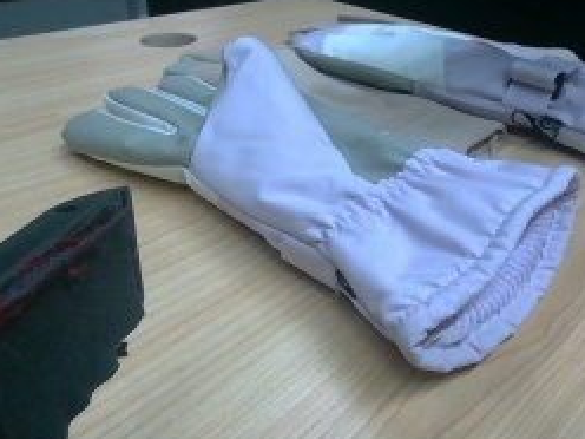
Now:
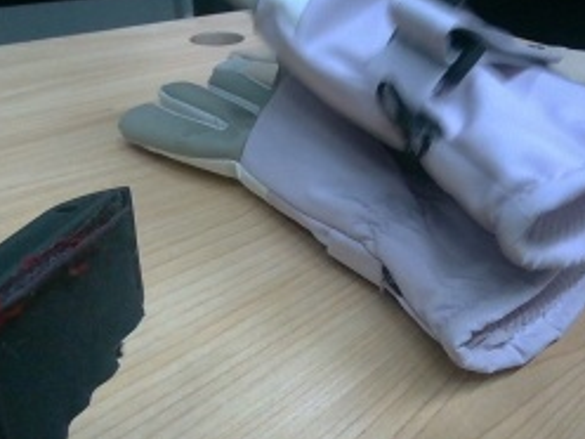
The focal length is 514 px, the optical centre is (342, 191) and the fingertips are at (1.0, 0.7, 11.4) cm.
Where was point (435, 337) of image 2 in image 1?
[391, 338]
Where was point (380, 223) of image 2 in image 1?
[333, 225]
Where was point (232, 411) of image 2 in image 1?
[183, 426]
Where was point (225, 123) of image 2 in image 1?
[173, 128]
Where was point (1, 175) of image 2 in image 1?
out of view
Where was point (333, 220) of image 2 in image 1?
[285, 225]
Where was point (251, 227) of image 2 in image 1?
[202, 234]
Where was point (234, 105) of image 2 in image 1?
[185, 109]
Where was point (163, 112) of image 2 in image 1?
[110, 118]
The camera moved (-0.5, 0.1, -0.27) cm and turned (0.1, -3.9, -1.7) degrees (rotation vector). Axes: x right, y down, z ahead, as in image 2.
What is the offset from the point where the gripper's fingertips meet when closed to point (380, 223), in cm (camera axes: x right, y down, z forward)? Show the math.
In image 1: (333, 225)
Lens distortion: small
With the camera's turn undone = (333, 225) rotated by (-0.1, 3.9, 1.7) degrees = (367, 226)
Shift in x = 367 - 380 = -13 px
Pixels from centre = 367 - 342 = 25 px
Depth = (focal length × move right - pixels from centre × move ahead) / shift = (514 × (-0.5) - 25 × (-0.27)) / (-13) = (-257 - (-6.75)) / (-13) = -250.25 / (-13) = 19.2 cm
Right of the camera = (x - centre x) × depth / focal length = (380 - 342) × 19.2 / 514 = 1.4 cm
Down from the camera = (y - centre y) × depth / focal length = (223 - 191) × 19.2 / 514 = 1.2 cm
Offset = (right, down, depth) - fingertips = (1.4, 1.2, 19.2) - (1.0, 0.7, 11.4) = (0.4, 0.5, 7.8) cm
Between the fingers? no
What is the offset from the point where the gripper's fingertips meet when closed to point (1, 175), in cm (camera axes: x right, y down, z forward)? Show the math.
In image 1: out of view, so can't triangulate
Depth by eye ≈ 25.3 cm
Right of the camera ≈ -17.0 cm
Down from the camera ≈ -0.8 cm
Offset = (right, down, depth) - fingertips = (-17.0, -0.8, 25.3) - (1.0, 0.7, 11.4) = (-18.0, -1.5, 13.9) cm
Between the fingers? no
